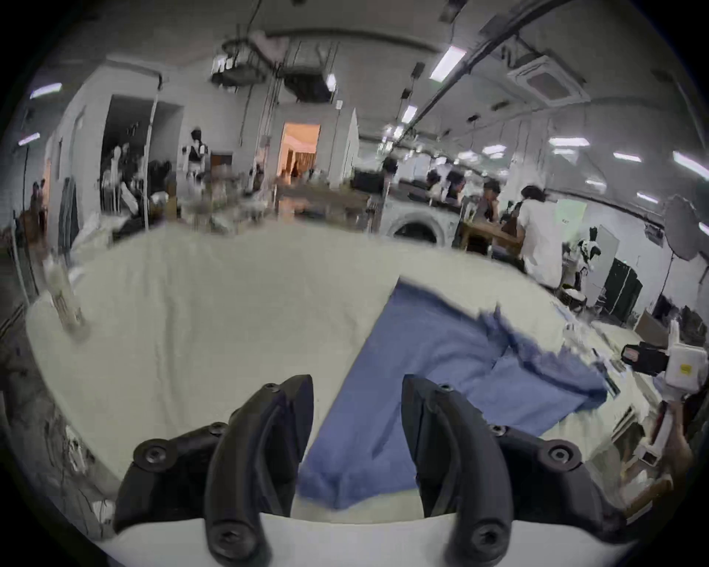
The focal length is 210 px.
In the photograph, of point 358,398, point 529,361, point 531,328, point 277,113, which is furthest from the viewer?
point 277,113

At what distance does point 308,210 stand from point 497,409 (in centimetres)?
215.4

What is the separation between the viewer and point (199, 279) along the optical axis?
374 millimetres

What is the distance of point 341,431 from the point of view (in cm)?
19.1

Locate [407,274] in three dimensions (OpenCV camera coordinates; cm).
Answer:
(16.0, -3.1, 62.9)

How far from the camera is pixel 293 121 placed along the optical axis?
193.33 inches

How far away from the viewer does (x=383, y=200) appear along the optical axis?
4.643ft

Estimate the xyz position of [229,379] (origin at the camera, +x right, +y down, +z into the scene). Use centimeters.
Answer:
(-15.5, 11.9, 21.5)

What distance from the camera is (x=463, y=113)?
5.864 metres

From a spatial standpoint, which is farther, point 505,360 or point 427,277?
point 427,277

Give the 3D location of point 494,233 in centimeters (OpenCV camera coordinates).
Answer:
(110.2, -40.0, 139.5)

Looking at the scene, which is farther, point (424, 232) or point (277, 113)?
point (277, 113)

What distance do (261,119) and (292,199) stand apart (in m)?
5.135

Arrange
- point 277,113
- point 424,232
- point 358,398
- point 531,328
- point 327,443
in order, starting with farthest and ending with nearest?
point 277,113, point 424,232, point 531,328, point 358,398, point 327,443

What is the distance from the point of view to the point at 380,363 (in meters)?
0.291

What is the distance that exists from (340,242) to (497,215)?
7.031ft

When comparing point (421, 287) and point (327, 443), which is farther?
point (421, 287)

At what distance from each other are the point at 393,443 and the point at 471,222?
161.3 cm

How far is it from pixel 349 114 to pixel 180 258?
21.494 feet

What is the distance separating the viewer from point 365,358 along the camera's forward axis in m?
0.295

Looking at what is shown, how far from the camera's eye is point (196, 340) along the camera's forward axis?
246 mm

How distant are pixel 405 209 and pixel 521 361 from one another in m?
1.271

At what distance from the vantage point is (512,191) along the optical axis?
4.921 m
